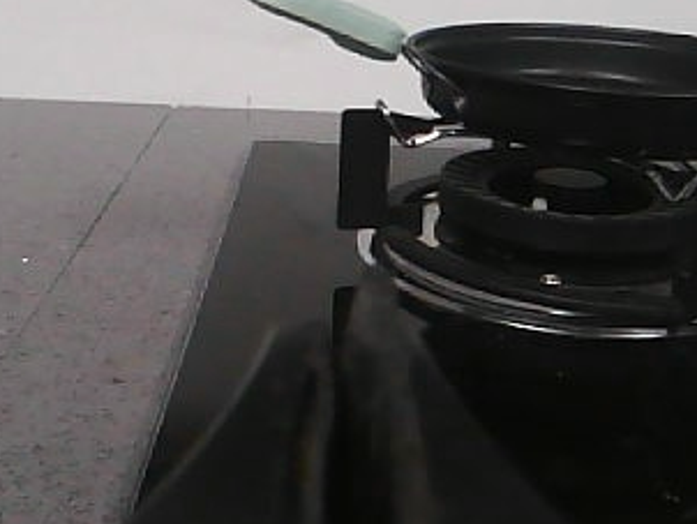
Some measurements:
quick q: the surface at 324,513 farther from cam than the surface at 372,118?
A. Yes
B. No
B
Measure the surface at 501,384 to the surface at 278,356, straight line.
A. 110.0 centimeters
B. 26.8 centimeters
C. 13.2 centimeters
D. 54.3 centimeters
B
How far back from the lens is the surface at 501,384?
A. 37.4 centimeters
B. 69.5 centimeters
A
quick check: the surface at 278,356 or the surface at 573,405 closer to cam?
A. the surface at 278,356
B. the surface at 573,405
A
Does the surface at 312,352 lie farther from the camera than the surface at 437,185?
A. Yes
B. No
B
